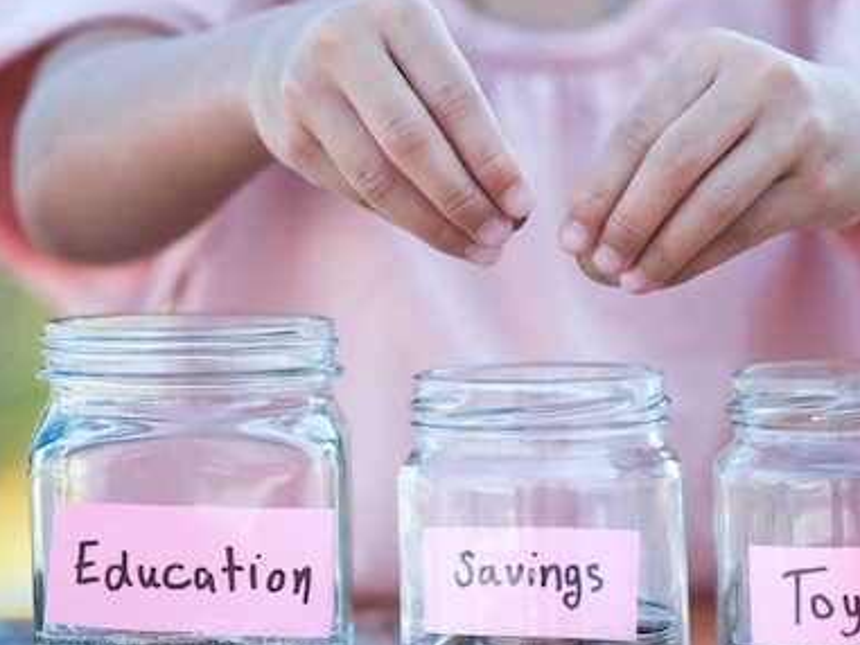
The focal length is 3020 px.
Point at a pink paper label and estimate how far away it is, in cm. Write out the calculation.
Position in the image: (192, 569)
Edges: (48, 564), (335, 571)
Size in pixels = √((335 - 48)² + (571 - 564)²) = 287 px
Real size ≈ 6.9 cm
Distance = focal length · real size / size in pixels = 3020 · 6.9 / 287 = 72.6 cm
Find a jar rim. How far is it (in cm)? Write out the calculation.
Position in the image: (188, 346)
Edges: (41, 346), (335, 343)
Size in pixels = √((335 - 41)² + (346 - 343)²) = 294 px
Real size ≈ 7.2 cm
Distance = focal length · real size / size in pixels = 3020 · 7.2 / 294 = 74.0 cm
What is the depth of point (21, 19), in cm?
97.4
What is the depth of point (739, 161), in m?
0.74
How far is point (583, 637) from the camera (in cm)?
71.9
